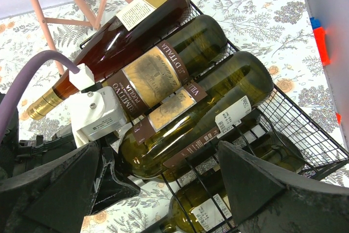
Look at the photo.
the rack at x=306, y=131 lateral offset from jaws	263 mm to the right.
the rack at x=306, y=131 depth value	370 mm.
